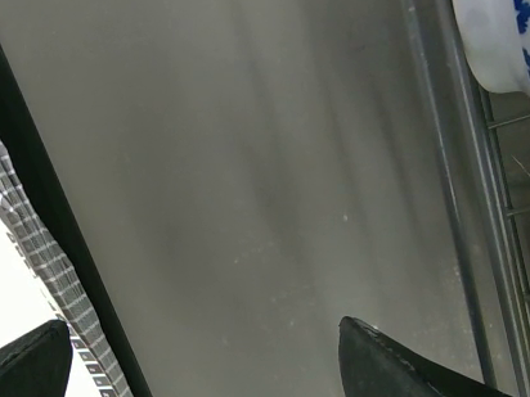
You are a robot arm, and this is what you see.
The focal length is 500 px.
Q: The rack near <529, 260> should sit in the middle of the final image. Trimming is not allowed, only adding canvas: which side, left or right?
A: Right.
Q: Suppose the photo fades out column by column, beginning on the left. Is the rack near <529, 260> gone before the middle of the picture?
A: No.
